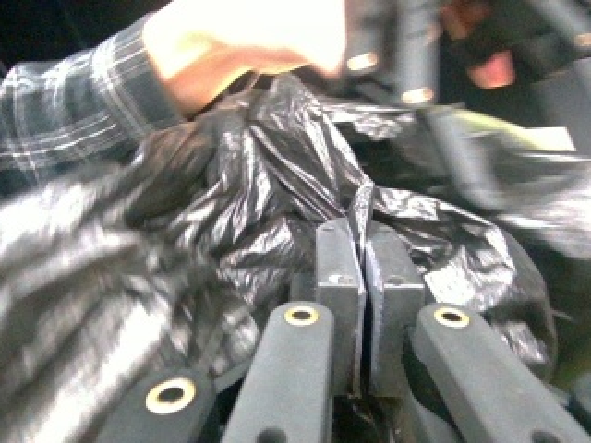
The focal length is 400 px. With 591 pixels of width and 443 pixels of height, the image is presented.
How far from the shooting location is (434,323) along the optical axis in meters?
0.070

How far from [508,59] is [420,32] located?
6.3 centimetres

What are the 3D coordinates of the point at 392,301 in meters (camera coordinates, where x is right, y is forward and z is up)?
(0.020, 0.082, -0.016)

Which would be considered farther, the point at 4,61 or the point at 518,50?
the point at 4,61

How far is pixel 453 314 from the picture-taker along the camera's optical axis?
0.073m

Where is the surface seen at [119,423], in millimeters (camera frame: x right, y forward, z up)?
(-23, 52, -26)

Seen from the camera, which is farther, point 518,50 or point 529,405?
point 518,50

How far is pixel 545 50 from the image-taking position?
16.1cm

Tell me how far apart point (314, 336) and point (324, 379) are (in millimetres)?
11

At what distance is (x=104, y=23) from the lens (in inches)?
43.89

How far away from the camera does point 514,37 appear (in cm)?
16.8

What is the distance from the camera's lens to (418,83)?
132 mm

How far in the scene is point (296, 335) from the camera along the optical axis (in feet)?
0.227

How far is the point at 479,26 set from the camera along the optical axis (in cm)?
17.6

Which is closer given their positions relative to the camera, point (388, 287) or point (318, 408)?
point (318, 408)

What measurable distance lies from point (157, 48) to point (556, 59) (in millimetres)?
205

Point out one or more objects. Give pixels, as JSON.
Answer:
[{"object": "plaid sleeve", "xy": [21, 120]}, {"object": "bag", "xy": [290, 167]}]
